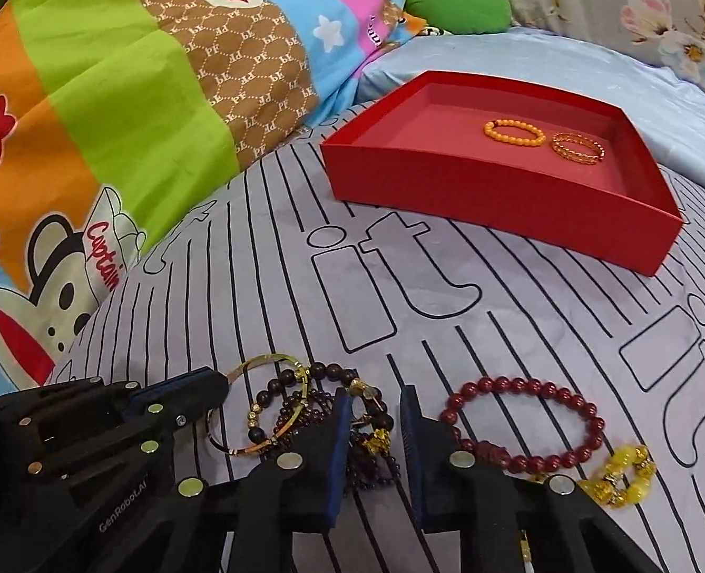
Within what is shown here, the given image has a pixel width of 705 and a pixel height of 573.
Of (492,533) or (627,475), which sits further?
(627,475)

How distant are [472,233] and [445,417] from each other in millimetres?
120

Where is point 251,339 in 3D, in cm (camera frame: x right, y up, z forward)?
(-5.7, -2.9, 17.7)

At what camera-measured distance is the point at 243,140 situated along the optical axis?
321mm

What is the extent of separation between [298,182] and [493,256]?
0.179 metres

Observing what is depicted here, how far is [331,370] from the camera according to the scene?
0.493ft

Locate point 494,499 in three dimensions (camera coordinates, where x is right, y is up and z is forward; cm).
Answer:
(3.1, -4.6, 5.5)

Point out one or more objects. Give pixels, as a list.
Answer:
- dark beaded bracelets (321, 401)

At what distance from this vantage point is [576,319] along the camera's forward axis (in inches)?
5.58

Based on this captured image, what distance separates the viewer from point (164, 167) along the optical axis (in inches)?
10.99

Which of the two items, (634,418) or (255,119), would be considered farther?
(255,119)

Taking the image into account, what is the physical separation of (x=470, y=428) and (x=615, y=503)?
7.7cm

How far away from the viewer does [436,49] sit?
491 millimetres

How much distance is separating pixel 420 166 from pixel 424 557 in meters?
0.202

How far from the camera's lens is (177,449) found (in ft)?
0.461

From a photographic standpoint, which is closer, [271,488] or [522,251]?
[271,488]

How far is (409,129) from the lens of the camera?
31.6 cm

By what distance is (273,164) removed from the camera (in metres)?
0.316
